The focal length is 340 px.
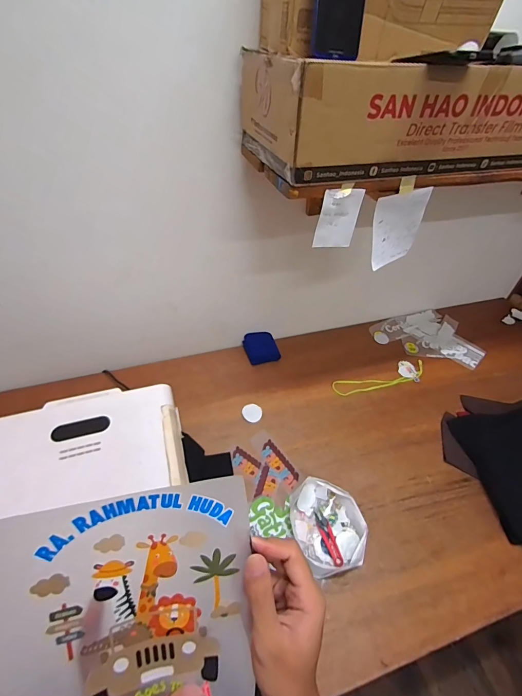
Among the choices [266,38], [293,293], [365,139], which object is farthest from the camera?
[293,293]

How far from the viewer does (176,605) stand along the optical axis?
0.878 feet

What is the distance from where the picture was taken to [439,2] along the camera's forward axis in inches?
20.60

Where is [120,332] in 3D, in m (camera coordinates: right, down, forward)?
(-0.438, -0.047, 1.050)

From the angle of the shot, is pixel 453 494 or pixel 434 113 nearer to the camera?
pixel 434 113

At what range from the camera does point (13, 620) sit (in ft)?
0.799

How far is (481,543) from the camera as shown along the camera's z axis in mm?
795

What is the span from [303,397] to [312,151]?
72.2cm

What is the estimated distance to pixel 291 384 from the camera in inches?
43.51

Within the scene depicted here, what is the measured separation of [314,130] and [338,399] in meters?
0.767

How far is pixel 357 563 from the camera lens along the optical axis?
2.407 feet

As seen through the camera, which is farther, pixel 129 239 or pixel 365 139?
pixel 129 239

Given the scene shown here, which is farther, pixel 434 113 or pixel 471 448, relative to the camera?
pixel 471 448

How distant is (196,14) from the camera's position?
0.655m

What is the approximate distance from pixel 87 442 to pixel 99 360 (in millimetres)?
406

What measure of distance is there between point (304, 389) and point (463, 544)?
1.826 ft

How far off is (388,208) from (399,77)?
0.653 feet

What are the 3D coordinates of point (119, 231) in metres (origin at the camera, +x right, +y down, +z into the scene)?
(-0.375, -0.309, 0.888)

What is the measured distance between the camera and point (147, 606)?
0.861 ft

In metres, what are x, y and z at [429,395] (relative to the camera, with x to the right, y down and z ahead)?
(0.549, 0.153, 1.095)

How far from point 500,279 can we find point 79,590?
1.718 meters

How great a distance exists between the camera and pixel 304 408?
1041mm

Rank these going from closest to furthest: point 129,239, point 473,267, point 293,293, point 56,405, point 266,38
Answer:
point 266,38 → point 56,405 → point 129,239 → point 293,293 → point 473,267
